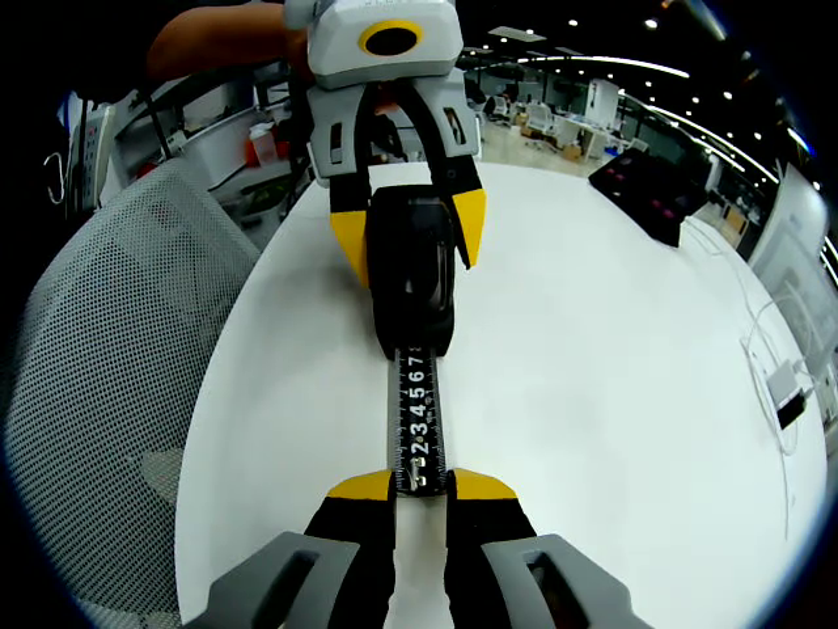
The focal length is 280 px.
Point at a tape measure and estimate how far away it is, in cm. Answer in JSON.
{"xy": [420, 471], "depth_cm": 11.3}
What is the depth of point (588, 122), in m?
2.719
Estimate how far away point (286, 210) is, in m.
1.163
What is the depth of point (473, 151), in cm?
13.3
